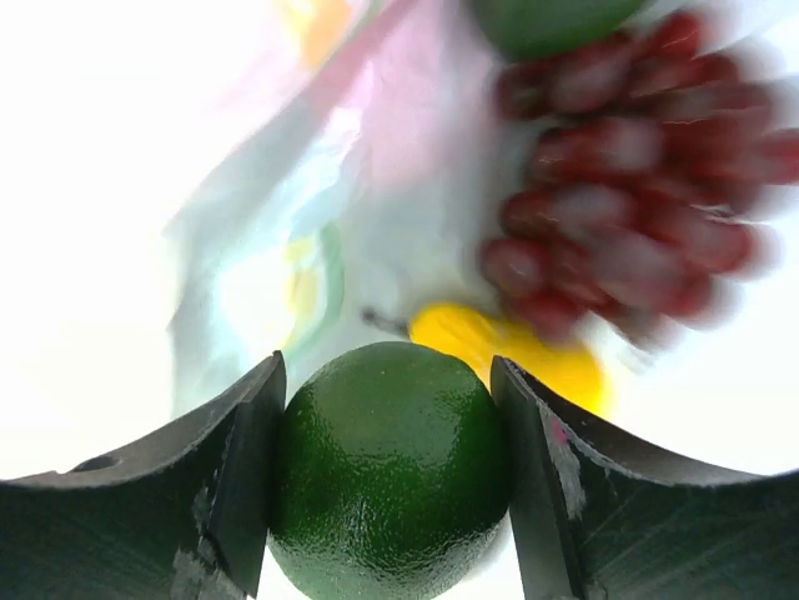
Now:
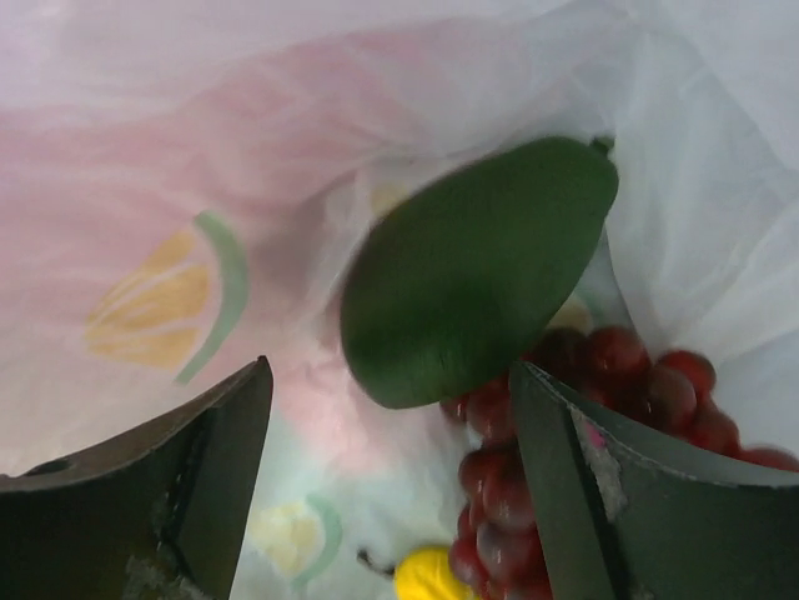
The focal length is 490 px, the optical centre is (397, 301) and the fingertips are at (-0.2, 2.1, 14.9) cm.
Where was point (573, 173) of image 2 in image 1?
out of view
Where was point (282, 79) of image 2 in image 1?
out of view
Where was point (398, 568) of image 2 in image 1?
[415, 321]
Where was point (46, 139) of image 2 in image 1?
out of view
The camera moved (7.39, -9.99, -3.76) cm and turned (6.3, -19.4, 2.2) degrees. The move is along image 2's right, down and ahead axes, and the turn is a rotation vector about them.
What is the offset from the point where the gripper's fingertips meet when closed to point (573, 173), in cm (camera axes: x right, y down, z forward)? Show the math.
Same point in image 1: out of view, so can't triangulate
Estimated depth ~ 14.6 cm
Right of the camera = (x - centre x) * depth / focal length = (573 - 397) * 14.6 / 490 = 5.2 cm
Down from the camera = (y - centre y) * depth / focal length = (173 - 301) * 14.6 / 490 = -3.8 cm
Offset = (right, down, depth) - fingertips = (5.2, -3.8, 14.6) - (-0.2, 2.1, 14.9) = (5.4, -5.9, -0.3) cm
Between the fingers? no
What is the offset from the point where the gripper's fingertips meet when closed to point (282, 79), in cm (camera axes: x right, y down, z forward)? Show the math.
Same point in image 1: out of view, so can't triangulate
Estimated depth ~ 14.1 cm
Right of the camera = (x - centre x) * depth / focal length = (282 - 397) * 14.1 / 490 = -3.3 cm
Down from the camera = (y - centre y) * depth / focal length = (79 - 301) * 14.1 / 490 = -6.4 cm
Offset = (right, down, depth) - fingertips = (-3.3, -6.4, 14.1) - (-0.2, 2.1, 14.9) = (-3.1, -8.5, -0.8) cm
Between the fingers? no
